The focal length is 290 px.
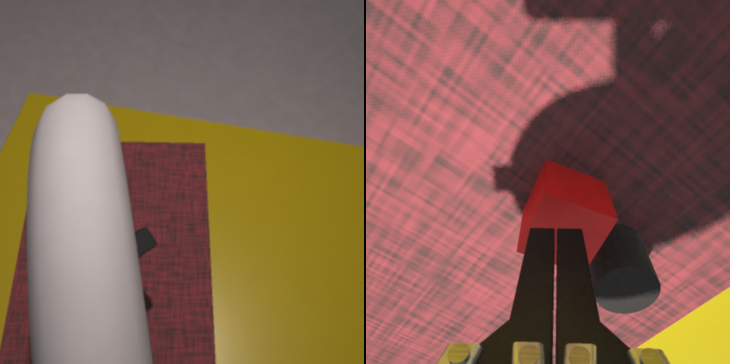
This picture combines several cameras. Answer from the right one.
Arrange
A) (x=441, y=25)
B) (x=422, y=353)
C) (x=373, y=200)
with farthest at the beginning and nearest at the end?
(x=422, y=353) > (x=373, y=200) > (x=441, y=25)

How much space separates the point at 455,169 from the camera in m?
0.15

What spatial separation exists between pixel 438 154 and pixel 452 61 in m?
0.05

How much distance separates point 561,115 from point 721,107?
7.4cm

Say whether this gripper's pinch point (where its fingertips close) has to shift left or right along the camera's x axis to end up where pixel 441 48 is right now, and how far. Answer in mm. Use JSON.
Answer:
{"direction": "left", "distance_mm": 49}

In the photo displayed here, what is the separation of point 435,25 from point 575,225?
0.10 meters

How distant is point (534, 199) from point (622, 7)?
0.293 ft

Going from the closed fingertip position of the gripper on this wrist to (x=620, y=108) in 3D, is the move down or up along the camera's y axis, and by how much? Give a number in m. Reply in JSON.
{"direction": "up", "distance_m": 0.057}

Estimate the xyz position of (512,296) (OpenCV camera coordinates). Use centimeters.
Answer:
(-2.4, 7.7, 19.6)

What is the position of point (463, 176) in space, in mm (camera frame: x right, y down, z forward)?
(-44, -3, 155)

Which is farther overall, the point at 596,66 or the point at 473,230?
the point at 473,230

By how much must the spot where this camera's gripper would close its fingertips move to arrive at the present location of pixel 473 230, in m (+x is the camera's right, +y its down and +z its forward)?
(-0.046, 0.005, 0.063)

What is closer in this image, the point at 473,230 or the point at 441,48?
the point at 441,48

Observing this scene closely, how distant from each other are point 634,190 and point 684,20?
8.0 cm

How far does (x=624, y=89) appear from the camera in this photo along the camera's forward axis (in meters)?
0.13

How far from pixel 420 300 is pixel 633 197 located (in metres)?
0.16

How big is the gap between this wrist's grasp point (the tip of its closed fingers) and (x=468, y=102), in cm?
7.8

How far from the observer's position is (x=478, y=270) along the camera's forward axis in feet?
0.61

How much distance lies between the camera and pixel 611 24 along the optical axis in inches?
4.75

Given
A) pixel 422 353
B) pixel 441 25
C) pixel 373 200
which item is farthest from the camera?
pixel 422 353

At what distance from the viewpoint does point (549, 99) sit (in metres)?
0.14

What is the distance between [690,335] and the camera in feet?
0.70

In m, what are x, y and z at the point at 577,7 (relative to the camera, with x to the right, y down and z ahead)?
(0.012, -0.070, 0.118)

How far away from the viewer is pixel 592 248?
0.434ft

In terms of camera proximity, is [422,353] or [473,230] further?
[422,353]

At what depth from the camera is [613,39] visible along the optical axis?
0.12 metres

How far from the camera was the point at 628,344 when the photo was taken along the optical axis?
21.8cm
